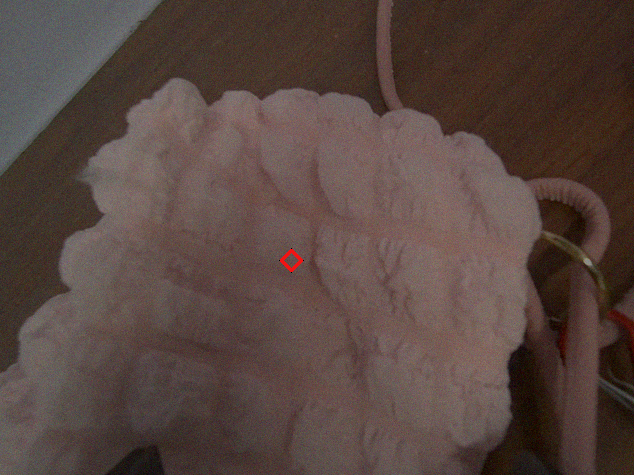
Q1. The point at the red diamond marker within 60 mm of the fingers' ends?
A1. yep

